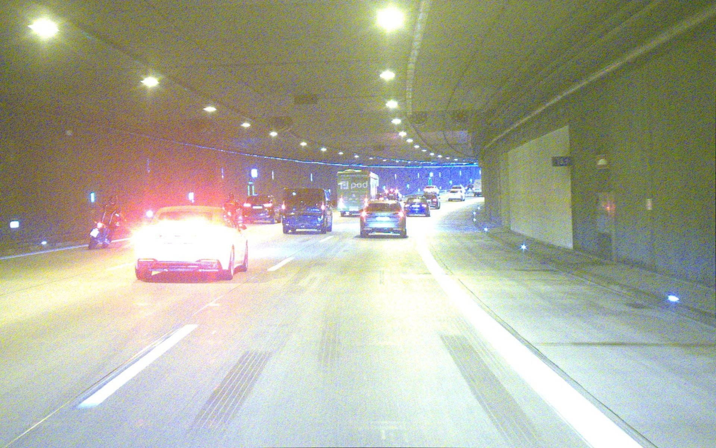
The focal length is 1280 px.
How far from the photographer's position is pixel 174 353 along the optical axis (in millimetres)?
12683

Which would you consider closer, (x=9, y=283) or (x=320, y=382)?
(x=320, y=382)

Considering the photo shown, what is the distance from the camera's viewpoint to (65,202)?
43.2m

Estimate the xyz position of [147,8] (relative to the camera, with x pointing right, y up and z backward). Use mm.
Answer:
(-3804, 3824, -23302)

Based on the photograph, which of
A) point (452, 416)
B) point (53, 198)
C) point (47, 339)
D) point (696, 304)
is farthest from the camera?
point (53, 198)

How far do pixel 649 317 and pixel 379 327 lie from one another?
4034 millimetres

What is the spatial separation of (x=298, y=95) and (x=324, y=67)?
9.64m

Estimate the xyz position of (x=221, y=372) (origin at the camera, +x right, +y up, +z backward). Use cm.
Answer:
(-118, -133, -1120)

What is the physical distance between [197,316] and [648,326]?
5.72 meters

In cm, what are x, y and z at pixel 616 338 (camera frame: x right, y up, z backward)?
(292, -132, -1429)

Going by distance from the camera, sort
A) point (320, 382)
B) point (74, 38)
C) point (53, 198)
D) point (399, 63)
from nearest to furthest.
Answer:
point (320, 382) < point (74, 38) < point (399, 63) < point (53, 198)

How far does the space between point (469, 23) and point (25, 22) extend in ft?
29.6

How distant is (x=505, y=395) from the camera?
33.0 feet

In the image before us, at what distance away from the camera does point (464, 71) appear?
3724 cm

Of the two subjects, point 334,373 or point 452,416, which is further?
point 334,373

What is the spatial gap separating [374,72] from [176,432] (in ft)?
95.6

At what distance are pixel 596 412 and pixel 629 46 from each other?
16501mm

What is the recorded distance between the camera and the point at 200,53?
30.6 metres

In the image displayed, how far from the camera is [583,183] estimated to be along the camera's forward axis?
3318 cm

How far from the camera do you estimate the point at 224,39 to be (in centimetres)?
2821

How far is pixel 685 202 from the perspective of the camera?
2158cm

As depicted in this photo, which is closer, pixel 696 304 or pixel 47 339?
pixel 47 339

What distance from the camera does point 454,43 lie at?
30040mm
